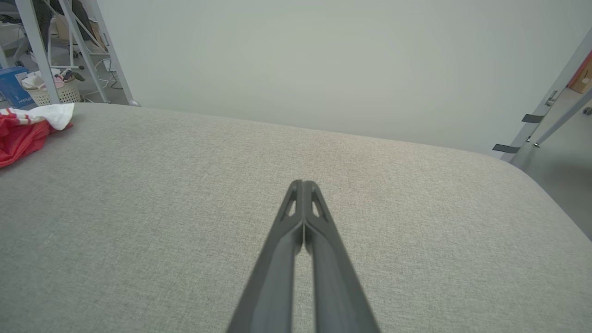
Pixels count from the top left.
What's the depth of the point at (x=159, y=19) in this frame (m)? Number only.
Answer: 0.587
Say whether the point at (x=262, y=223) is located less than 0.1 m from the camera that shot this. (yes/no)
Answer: no
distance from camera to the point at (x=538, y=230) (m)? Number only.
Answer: 0.286
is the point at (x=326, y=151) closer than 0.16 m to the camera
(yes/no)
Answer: no
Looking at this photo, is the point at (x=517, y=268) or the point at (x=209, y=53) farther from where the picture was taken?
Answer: point at (x=209, y=53)
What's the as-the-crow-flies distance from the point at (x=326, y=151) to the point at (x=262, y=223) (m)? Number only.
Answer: 0.181
